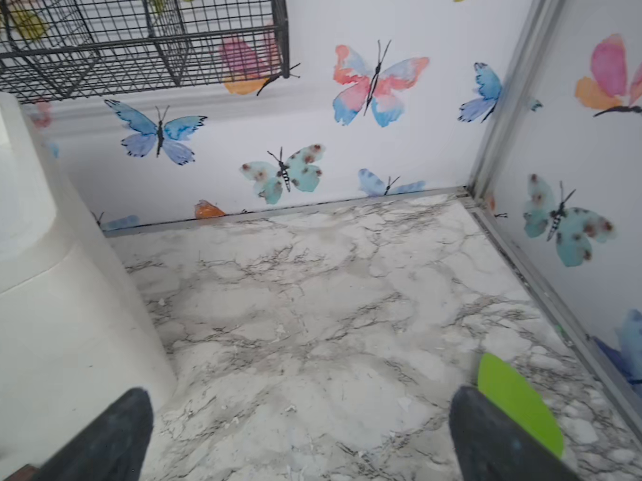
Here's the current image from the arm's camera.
**Question:** In this image, which is closer: the surface at column 223, row 189 or the surface at column 366, row 340?
**Answer:** the surface at column 366, row 340

**Question:** How far off is the surface at column 278, row 110 from whoever took this picture?
**Answer:** roughly 48.0 centimetres

**Question:** Distance of the surface at column 175, row 191 from camera < 70 centimetres?
**Answer:** yes

**Question:** When you look at this picture and think about how far things are from the camera, which would you say is nearer, the surface at column 423, row 309 or the surface at column 426, row 220?
**Answer:** the surface at column 423, row 309

**Question:** I need the actual distance from the surface at column 175, row 191 to the surface at column 426, row 220, not the on-screen one.
**Answer:** roughly 43.9 centimetres

**Question:** Say the depth of the surface at column 132, row 17.
**Answer:** roughly 34.7 centimetres

